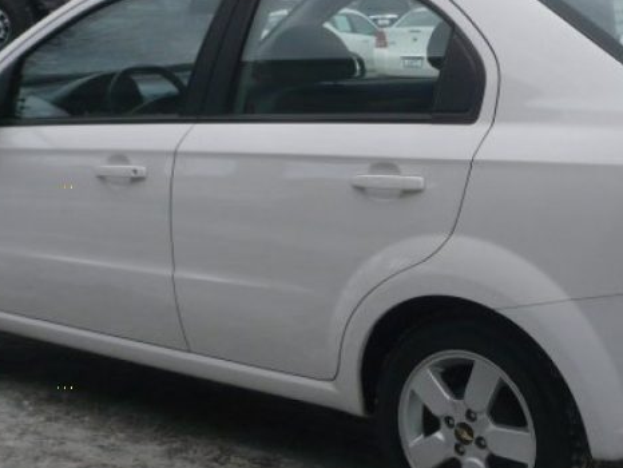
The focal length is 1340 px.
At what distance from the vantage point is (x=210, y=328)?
4.43m

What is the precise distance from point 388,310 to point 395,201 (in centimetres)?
32

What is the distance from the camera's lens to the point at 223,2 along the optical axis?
4510 mm

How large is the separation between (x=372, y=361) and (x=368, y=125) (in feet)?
2.36

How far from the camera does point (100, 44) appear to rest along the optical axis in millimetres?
4959

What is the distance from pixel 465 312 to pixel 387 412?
438 millimetres

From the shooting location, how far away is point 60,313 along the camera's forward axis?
499 cm

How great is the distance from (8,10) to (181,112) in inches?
546

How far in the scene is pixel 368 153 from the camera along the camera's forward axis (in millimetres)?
3906

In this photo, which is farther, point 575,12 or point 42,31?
point 42,31

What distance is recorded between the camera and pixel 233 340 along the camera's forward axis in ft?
14.3

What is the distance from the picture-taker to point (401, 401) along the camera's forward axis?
154 inches

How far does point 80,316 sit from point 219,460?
74 centimetres

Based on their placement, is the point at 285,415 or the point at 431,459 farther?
the point at 285,415

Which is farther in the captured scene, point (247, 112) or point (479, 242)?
point (247, 112)

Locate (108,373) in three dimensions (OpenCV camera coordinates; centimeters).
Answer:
(-86, 60, 582)

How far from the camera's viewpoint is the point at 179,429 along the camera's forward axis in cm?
503

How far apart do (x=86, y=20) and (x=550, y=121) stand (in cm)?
212

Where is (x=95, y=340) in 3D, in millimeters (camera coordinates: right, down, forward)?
(-771, 380, 4898)

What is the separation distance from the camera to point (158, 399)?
17.8ft

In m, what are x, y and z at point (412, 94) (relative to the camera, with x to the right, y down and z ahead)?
(0.30, -0.41, 3.93)

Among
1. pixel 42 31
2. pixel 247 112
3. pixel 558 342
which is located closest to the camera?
pixel 558 342

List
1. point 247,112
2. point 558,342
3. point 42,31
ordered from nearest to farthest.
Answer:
point 558,342, point 247,112, point 42,31
